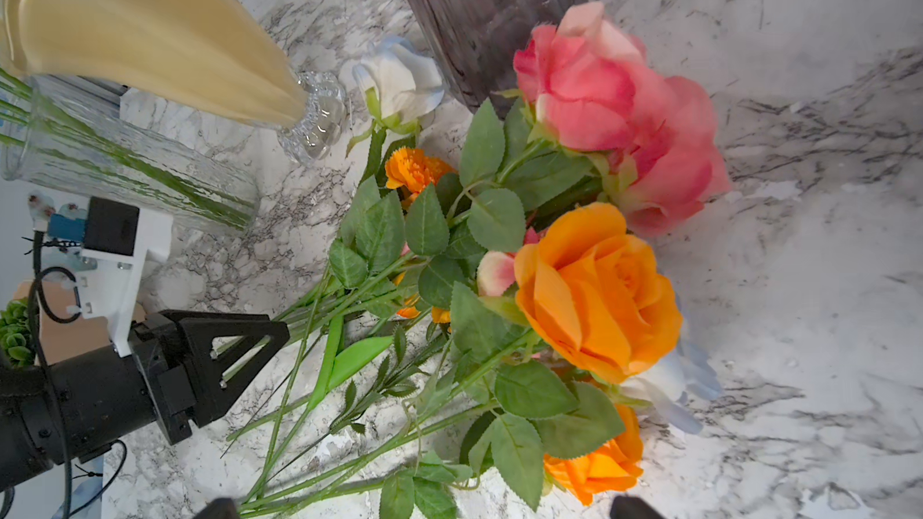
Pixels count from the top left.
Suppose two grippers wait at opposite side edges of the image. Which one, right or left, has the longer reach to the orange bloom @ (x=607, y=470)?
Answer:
left
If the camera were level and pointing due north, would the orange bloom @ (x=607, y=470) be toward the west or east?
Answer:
east
